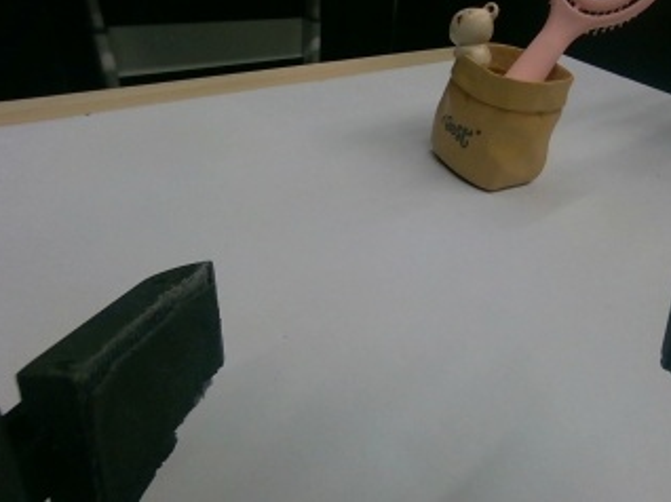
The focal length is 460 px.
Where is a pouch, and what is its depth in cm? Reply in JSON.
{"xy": [499, 112], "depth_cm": 28.1}
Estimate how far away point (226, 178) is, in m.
0.286
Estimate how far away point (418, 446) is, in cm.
16.8
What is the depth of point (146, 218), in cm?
24.6
